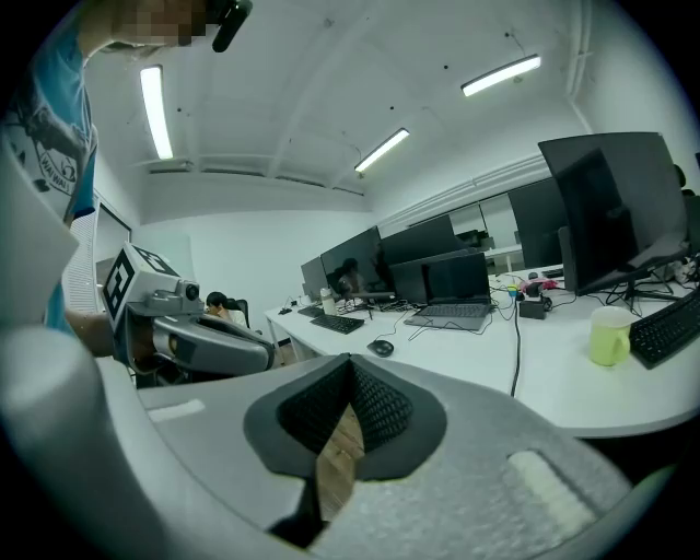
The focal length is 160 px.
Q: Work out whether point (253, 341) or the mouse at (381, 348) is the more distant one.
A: mouse at (381, 348)
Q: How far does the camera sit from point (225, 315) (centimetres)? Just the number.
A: 142.4
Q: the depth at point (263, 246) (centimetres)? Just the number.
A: 271.9
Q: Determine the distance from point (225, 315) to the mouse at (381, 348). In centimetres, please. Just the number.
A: 165.5
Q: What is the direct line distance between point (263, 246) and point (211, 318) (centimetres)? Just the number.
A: 296.0
